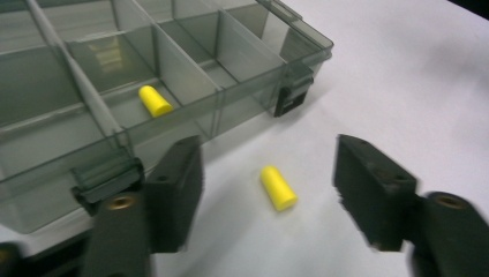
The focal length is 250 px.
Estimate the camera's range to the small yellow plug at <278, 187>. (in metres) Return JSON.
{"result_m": 0.132}

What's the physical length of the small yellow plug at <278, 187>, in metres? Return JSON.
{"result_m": 0.025}

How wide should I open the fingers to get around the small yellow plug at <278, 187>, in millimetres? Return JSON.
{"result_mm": 12}

